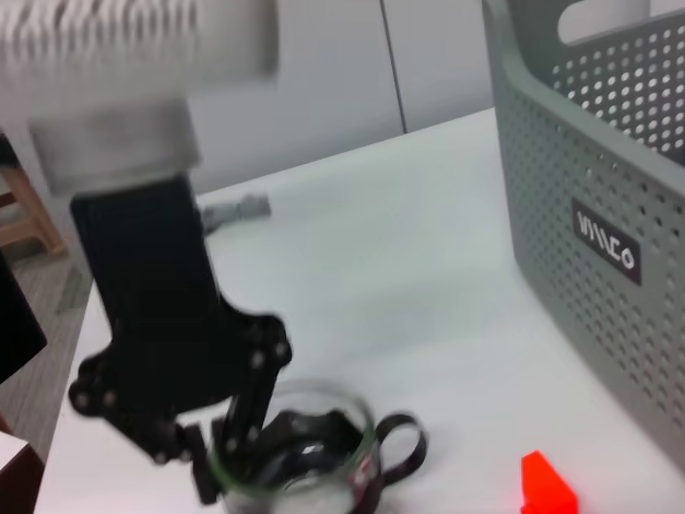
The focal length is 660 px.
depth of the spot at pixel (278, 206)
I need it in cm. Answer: Its depth is about 62.8 centimetres.
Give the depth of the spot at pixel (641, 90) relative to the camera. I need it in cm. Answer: About 45.6 centimetres from the camera.
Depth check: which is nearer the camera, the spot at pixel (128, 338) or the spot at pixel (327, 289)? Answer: The nearer one is the spot at pixel (128, 338).
